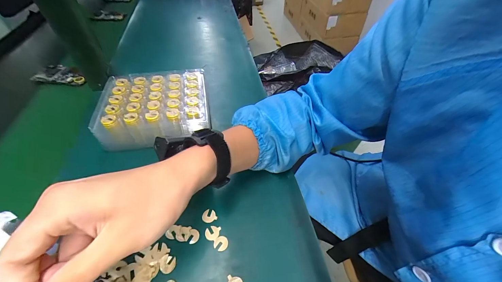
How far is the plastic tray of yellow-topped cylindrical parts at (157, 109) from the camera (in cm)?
37.5
